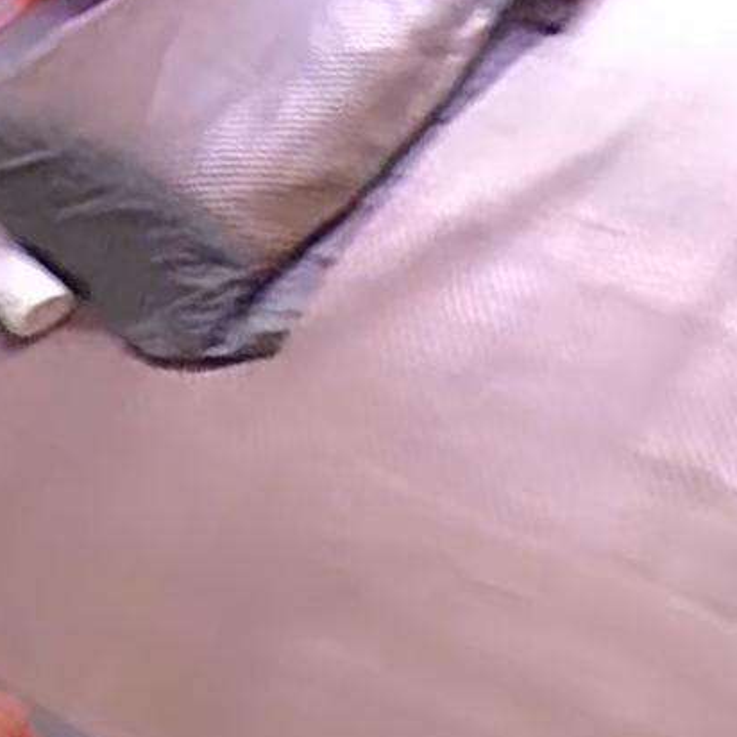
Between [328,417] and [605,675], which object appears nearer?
[605,675]

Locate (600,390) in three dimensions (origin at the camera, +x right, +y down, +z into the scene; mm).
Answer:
(207, 20, 1139)

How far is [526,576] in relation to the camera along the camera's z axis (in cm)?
101.7

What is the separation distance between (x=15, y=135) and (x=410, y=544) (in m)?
0.541

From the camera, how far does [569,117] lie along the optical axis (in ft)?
4.995

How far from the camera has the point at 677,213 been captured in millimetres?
1300

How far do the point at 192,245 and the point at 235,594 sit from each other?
32.0 cm

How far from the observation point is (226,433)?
3.677 ft

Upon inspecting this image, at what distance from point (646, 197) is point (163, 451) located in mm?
558

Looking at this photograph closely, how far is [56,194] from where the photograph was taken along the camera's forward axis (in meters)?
1.203

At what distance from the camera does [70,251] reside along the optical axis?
3.882 feet

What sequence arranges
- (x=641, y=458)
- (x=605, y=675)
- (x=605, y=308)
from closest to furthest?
(x=605, y=675)
(x=641, y=458)
(x=605, y=308)

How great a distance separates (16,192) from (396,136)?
35.8cm

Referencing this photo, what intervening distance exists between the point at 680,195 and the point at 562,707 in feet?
1.966

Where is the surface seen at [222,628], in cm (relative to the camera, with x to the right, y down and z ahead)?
(-11.0, 19.9, 102.3)

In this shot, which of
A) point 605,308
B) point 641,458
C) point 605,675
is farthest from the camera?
point 605,308

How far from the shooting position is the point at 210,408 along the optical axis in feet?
3.720

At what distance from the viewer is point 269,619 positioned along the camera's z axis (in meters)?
1.024

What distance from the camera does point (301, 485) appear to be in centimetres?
108.0

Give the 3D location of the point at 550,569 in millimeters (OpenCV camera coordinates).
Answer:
(144, 159, 1018)

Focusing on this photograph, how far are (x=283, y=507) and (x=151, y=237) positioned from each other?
0.273 m

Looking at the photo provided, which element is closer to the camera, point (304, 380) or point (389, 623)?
point (389, 623)

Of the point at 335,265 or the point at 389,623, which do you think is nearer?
the point at 389,623
